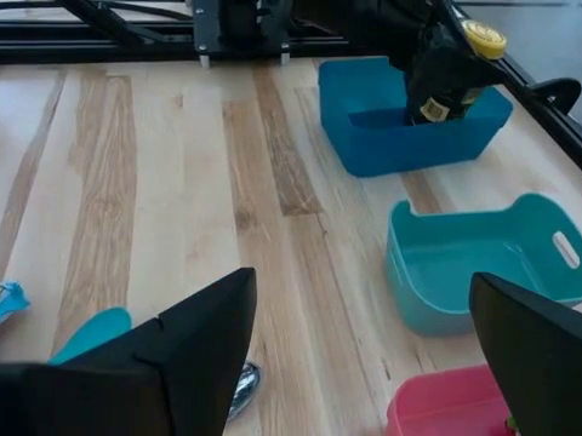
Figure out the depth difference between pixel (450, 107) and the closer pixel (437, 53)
0.067m

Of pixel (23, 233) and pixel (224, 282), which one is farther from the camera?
pixel (23, 233)

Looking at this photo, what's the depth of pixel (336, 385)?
0.273m

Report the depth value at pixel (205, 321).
0.075m

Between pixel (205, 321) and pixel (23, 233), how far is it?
0.341m

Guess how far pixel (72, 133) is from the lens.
0.432m

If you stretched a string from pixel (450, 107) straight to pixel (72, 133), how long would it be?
0.388m

